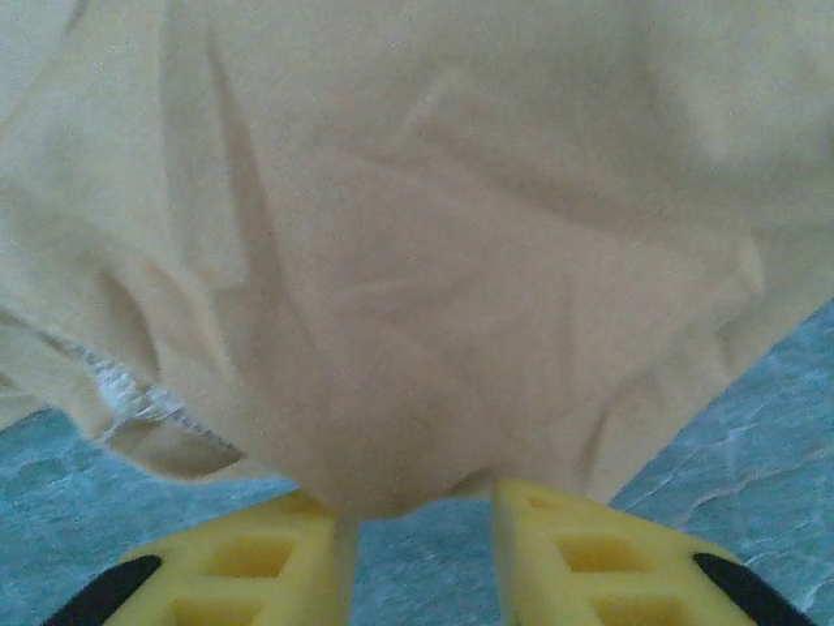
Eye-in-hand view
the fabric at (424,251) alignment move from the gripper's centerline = left: 0.000 m, up: 0.036 m
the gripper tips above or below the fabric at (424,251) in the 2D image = below
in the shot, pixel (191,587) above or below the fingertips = below
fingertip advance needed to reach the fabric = 0.035 m
